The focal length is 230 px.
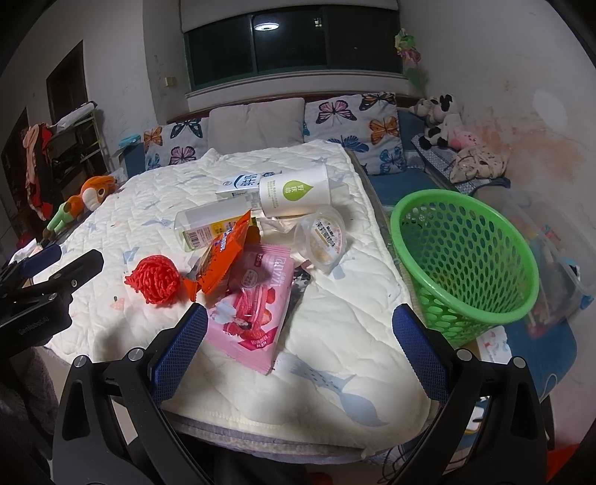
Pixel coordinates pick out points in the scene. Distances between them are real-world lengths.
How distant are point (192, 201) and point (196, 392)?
0.378 m

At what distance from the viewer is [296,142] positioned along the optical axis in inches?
46.42

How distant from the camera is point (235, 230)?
0.233 meters

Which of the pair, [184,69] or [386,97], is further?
[184,69]

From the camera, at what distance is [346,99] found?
1.082 metres

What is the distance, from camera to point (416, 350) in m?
0.078

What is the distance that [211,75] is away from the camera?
1689mm

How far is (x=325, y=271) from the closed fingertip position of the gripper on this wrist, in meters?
0.127

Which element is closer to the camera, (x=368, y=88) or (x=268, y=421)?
(x=268, y=421)

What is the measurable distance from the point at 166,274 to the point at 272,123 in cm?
113.8

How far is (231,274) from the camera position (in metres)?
0.221

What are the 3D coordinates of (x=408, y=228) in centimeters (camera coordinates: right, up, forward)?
(19.0, 2.1, 37.0)

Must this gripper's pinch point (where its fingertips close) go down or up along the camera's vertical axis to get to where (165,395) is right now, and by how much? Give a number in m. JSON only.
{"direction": "down", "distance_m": 0.018}

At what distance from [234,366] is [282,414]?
2.34 inches

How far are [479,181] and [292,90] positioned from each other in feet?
5.438

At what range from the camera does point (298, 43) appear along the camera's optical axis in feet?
4.929

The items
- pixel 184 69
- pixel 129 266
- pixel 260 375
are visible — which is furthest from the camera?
pixel 184 69

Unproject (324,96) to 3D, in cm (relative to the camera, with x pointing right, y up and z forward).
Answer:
(15.0, 87.5, 119.2)

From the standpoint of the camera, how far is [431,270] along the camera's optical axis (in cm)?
45.7

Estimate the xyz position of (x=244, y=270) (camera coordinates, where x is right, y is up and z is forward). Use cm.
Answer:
(-5.5, -2.9, 22.3)

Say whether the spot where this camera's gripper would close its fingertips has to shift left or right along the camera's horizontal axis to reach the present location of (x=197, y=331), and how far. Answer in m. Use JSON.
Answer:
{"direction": "left", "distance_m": 0.048}

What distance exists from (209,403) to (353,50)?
2361mm

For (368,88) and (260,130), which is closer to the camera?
(260,130)

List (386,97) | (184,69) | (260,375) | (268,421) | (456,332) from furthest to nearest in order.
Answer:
(184,69) > (386,97) > (456,332) > (260,375) > (268,421)

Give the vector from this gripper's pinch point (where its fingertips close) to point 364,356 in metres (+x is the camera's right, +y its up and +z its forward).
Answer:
(0.054, -0.062, 0.043)

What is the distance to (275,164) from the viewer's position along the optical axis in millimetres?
549

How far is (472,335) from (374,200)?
0.280m
